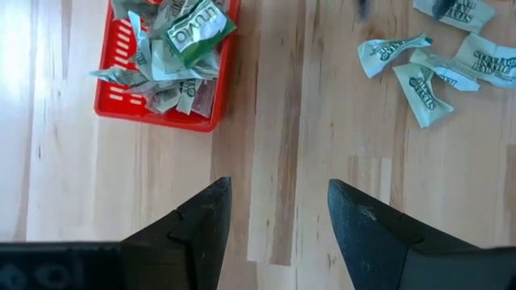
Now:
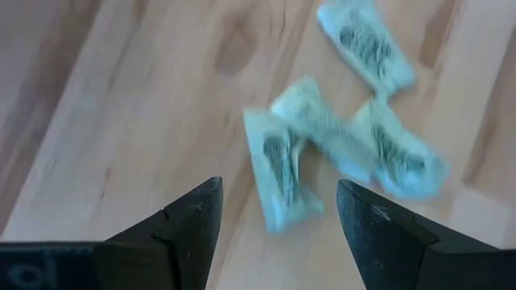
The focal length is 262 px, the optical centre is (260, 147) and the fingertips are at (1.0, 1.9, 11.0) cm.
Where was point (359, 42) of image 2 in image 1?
[447, 8]
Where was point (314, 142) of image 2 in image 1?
[437, 74]
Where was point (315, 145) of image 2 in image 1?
[438, 76]
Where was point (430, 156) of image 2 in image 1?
out of view
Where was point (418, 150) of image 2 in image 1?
[513, 54]
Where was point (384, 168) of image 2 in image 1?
[491, 73]
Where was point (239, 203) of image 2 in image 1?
[403, 121]
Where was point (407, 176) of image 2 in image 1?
[511, 71]
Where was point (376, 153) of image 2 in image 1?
[482, 66]
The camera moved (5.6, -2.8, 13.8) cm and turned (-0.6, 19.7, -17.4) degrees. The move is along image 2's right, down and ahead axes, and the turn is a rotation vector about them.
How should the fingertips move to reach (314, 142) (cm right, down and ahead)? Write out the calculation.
Same point in image 1: (437, 74)
Lens distortion: small, but the shift is too small to rely on once the turn is undone
Depth by eye ≈ 13.5 cm
Right of the camera = (x - centre x) × depth / focal length = (314 - 260) × 13.5 / 262 = 2.8 cm
Down from the camera = (y - centre y) × depth / focal length = (142 - 147) × 13.5 / 262 = -0.3 cm
From the fingertips = (right, down, depth) - fingertips = (2.8, -0.3, 13.5) - (1.0, 1.9, 11.0) = (1.8, -2.2, 2.5) cm
Between the fingers? no
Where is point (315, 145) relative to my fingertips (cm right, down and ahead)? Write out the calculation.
Same point in image 1: (438, 76)
Lens distortion: small
Corrected for the turn = (438, 76) rotated by (0.6, -19.7, 17.4) degrees = (340, 120)
Disparity in x = 340 - 315 = 25 px
Pixels from centre = 340 - 260 = 80 px
Depth = (focal length × move right - pixels from centre × move ahead) / disparity = (262 × 5.6 - 80 × 13.8) / 25 = (1467.2 - 1104) / 25 = 363.2 / 25 = 14.5 cm
Right of the camera = (x - centre x) × depth / focal length = (315 - 260) × 14.5 / 262 = 3.0 cm
Down from the camera = (y - centre y) × depth / focal length = (145 - 147) × 14.5 / 262 = -0.1 cm
From the fingertips = (right, down, depth) - fingertips = (3.0, -0.1, 14.5) - (1.0, 1.9, 11.0) = (2.0, -2.0, 3.5) cm
Between the fingers? no
